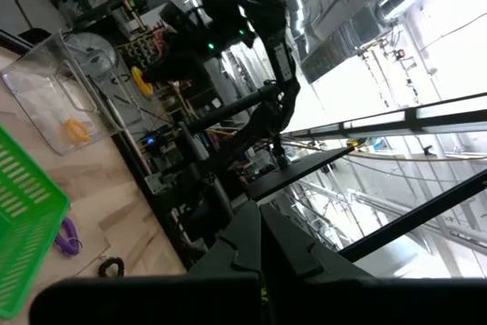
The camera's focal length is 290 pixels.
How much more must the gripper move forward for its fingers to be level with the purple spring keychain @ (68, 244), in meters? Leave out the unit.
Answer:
0.224
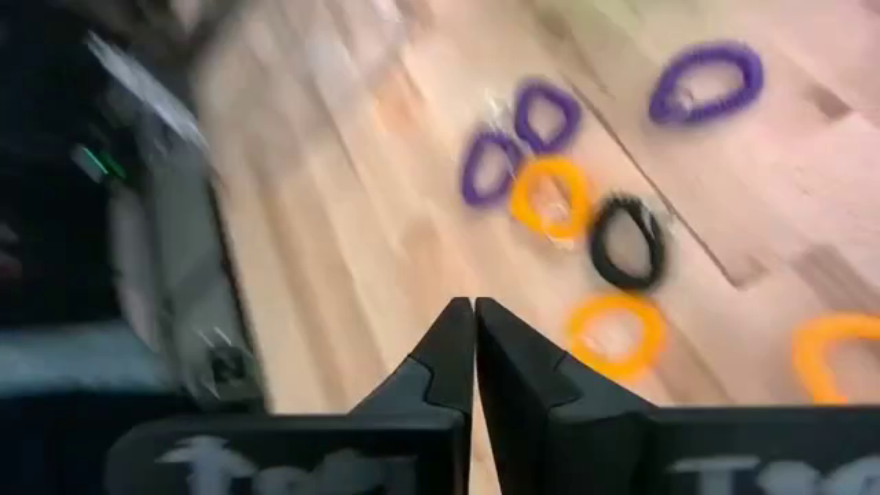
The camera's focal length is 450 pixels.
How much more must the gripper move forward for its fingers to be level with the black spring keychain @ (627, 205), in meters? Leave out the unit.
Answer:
0.151
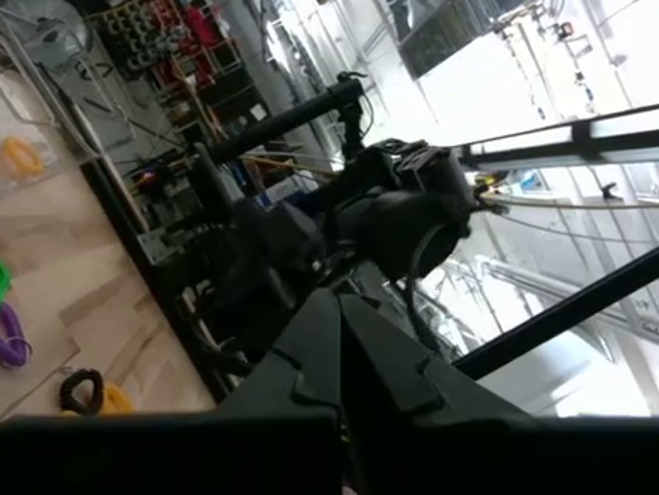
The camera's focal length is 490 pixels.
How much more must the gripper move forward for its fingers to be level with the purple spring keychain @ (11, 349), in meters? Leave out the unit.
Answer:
0.223
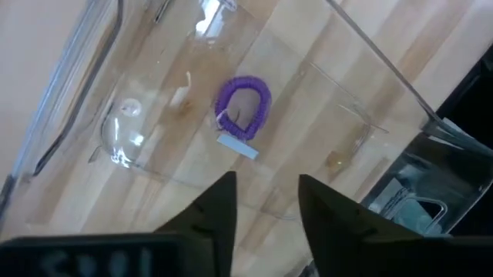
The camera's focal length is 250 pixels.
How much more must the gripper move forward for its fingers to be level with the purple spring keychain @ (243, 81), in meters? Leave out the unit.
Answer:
0.104
